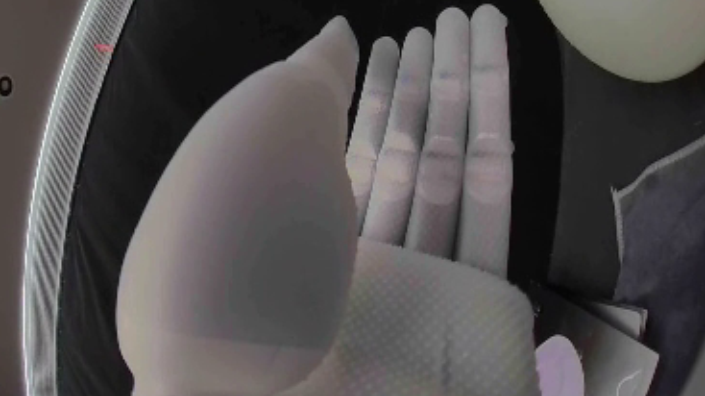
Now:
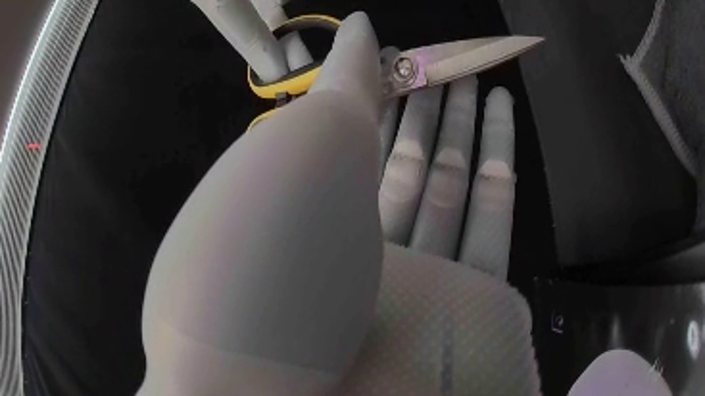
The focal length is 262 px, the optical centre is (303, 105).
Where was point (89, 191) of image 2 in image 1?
[156, 98]
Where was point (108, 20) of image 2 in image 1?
out of view
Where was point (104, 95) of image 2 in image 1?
[178, 10]
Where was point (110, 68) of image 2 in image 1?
out of view
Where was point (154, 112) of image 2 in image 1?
[231, 40]
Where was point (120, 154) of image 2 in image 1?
[192, 71]
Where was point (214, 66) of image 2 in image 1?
[294, 12]
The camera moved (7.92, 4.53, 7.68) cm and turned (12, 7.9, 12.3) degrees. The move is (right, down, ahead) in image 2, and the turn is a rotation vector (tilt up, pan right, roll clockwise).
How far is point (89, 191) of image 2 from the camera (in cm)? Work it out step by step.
In image 1: (156, 98)
Lens distortion: too large to triangulate
Depth ≈ 62.1 cm
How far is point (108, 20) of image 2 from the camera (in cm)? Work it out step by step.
In image 1: out of view, so can't triangulate
Depth ≈ 92.0 cm
